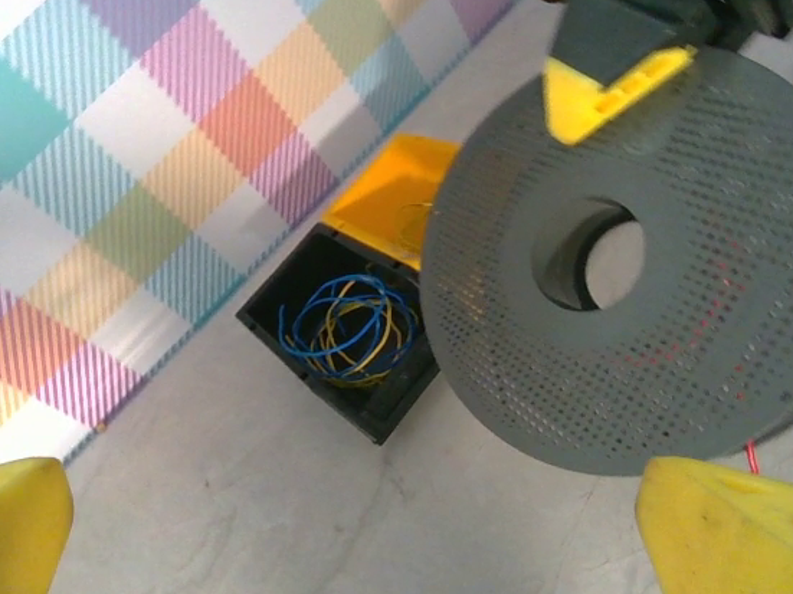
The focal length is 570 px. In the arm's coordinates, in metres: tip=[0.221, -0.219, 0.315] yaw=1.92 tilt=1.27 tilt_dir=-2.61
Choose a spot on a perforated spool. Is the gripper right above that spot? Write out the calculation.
Perforated spool: at (703, 289)
Where the gripper would land: below the image
Offset right in the image ~ 0.083 m
Offset up in the image ~ 0.112 m
Image right, in the arm's axes = (cos(yaw), sin(yaw)) = (cos(1.92), sin(1.92)) = (-0.342, 0.940)
Image up, in the arm's axes = (-sin(yaw), cos(yaw)) = (-0.940, -0.342)
Move = offset right * image right + offset up * image up = 0.083 * (-0.342, 0.940) + 0.112 * (-0.940, -0.342) = (-0.134, 0.040) m
New position = tip + move = (0.221, -0.219) + (-0.134, 0.040) = (0.087, -0.179) m
Length of the move = sqrt((-0.134)**2 + 0.040**2) = 0.140 m
Lined up (within 0.02 m)? 0.140 >= 0.02, so no
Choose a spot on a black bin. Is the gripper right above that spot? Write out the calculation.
Black bin: at (393, 416)
Where the gripper would land: below the image
Offset right in the image ~ -0.119 m
Offset up in the image ~ 0.181 m
Image right, in the arm's axes = (cos(yaw), sin(yaw)) = (cos(1.92), sin(1.92)) = (-0.342, 0.940)
Image up, in the arm's axes = (-sin(yaw), cos(yaw)) = (-0.940, -0.342)
Move = offset right * image right + offset up * image up = -0.119 * (-0.342, 0.940) + 0.181 * (-0.940, -0.342) = (-0.129, -0.174) m
New position = tip + move = (0.221, -0.219) + (-0.129, -0.174) = (0.092, -0.393) m
Length of the move = sqrt((-0.129)**2 + (-0.174)**2) = 0.217 m
Lined up (within 0.02 m)? 0.217 >= 0.02, so no
